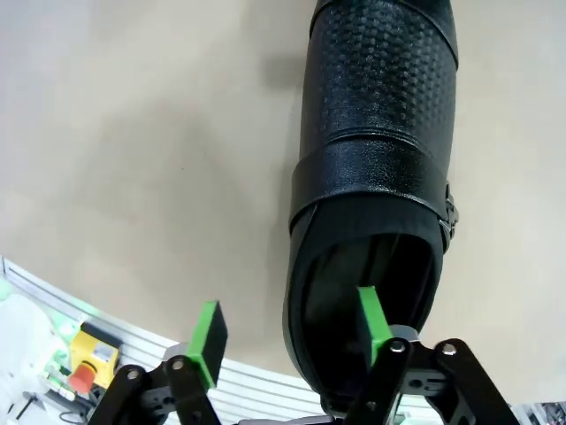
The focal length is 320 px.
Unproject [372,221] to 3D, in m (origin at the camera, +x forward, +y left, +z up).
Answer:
(0.109, -0.031, -0.001)

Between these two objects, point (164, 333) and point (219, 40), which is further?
point (164, 333)

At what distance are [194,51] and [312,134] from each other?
0.330 feet

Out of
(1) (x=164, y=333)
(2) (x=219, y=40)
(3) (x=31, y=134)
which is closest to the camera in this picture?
(2) (x=219, y=40)

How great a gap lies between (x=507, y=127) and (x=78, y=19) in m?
0.31

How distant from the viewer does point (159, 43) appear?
170 mm

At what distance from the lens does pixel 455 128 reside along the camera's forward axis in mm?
184

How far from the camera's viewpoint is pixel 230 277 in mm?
230

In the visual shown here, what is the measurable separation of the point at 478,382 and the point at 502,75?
19.4cm

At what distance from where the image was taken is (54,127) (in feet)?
0.62

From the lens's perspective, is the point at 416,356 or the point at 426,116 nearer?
the point at 416,356

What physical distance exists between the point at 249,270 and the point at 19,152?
0.22 meters

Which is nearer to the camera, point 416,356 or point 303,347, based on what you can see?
point 416,356

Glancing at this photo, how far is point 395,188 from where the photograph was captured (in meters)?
0.11

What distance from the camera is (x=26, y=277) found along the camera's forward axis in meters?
0.41

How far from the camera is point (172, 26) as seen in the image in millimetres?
166

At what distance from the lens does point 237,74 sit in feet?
0.58

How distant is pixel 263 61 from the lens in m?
0.17

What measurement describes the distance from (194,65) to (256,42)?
0.133 feet

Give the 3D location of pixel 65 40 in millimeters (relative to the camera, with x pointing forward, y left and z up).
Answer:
(165, 157, 127)

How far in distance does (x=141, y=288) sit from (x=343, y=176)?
7.73 inches

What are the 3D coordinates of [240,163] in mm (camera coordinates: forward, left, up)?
(199, 28, 34)

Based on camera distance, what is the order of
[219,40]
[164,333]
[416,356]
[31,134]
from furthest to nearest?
[164,333]
[31,134]
[219,40]
[416,356]
